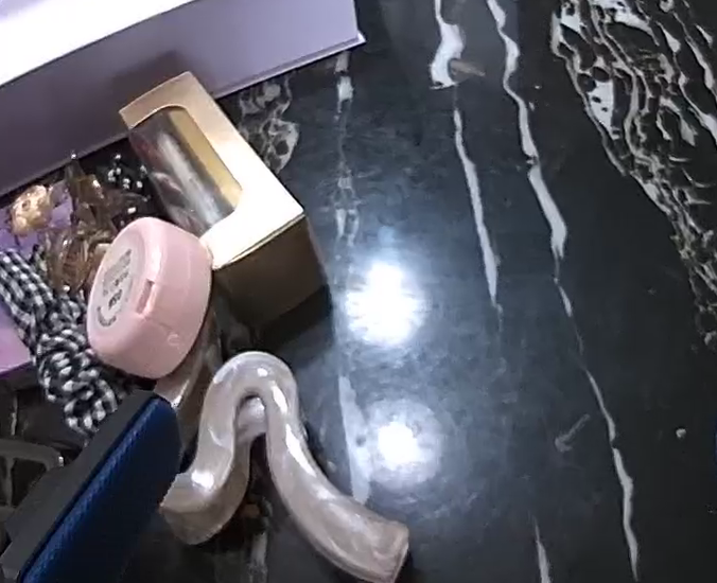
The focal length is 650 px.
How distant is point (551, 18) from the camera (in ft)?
1.04

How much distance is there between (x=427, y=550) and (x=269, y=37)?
0.24 meters

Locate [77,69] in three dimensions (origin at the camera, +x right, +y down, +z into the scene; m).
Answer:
(-0.132, -0.096, 0.268)

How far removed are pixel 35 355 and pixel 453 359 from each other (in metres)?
0.15

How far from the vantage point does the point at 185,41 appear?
280 millimetres

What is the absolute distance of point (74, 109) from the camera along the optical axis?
0.927 feet

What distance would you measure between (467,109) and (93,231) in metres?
0.17

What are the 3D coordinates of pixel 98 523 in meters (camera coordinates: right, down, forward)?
(-0.039, 0.035, 0.088)

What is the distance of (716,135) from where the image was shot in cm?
26.1

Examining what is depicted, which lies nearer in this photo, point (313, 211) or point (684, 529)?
point (684, 529)

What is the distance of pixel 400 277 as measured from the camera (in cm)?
24.7

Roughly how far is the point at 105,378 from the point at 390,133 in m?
0.16

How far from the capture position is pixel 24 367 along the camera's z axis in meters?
0.23

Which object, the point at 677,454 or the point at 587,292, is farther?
the point at 587,292

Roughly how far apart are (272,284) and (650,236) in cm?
14.7

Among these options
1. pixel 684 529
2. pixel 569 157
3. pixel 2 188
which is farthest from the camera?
pixel 2 188

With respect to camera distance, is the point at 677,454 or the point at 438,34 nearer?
the point at 677,454

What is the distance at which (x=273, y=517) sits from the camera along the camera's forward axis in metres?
0.21

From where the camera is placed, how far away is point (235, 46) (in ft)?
0.96

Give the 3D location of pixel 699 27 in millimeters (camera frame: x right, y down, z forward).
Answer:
(186, -143, 302)

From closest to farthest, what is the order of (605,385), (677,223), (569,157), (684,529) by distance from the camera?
(684,529), (605,385), (677,223), (569,157)

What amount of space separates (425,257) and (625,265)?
0.254ft

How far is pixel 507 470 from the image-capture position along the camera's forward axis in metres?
0.20
